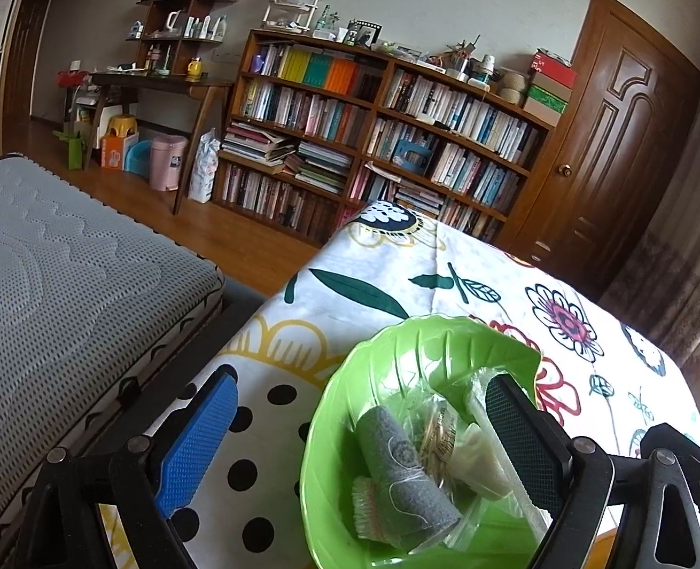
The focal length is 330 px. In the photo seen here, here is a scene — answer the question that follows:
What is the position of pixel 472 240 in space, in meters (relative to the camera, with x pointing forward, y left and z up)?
(0.521, -0.204, 0.074)

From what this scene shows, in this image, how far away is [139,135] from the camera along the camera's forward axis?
1947mm

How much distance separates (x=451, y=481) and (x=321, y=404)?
0.309ft

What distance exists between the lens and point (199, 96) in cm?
135.9

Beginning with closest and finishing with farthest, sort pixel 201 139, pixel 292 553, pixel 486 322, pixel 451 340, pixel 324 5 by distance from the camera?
pixel 292 553 → pixel 451 340 → pixel 486 322 → pixel 324 5 → pixel 201 139

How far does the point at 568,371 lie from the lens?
0.310 m

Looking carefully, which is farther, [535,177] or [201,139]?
[201,139]

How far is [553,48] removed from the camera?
3.612ft

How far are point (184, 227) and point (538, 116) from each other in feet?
6.122

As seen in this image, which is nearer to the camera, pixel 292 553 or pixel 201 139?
pixel 292 553

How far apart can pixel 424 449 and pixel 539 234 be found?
1.793 metres

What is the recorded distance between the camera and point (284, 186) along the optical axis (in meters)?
1.741

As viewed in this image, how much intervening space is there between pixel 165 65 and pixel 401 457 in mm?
2440

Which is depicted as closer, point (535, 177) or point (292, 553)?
point (292, 553)

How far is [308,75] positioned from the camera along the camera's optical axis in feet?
4.768

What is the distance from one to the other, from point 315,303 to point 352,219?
207 millimetres

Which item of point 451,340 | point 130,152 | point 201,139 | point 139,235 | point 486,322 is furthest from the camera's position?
point 130,152

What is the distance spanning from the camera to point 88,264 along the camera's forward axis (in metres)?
0.618

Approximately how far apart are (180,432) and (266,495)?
0.347 ft

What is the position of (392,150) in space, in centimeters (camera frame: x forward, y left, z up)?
(151.6, -20.6, 65.7)

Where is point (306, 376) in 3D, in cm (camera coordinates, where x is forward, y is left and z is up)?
(22.3, 3.0, -6.5)

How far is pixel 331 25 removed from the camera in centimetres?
135.2

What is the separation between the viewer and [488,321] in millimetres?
343
